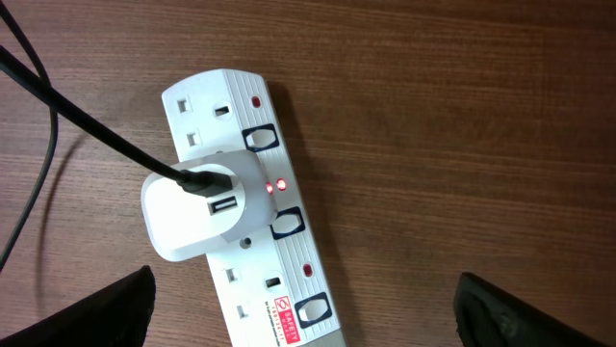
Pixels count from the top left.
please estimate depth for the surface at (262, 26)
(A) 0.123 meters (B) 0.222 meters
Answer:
B
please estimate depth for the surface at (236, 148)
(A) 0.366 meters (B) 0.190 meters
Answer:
B
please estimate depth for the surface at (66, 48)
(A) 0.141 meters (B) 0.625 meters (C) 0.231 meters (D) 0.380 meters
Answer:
C
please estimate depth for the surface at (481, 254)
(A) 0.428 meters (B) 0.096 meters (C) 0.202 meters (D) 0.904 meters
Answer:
C
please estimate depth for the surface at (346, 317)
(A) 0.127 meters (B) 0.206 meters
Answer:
B
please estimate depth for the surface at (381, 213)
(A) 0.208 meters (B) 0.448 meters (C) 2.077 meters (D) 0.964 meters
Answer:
A
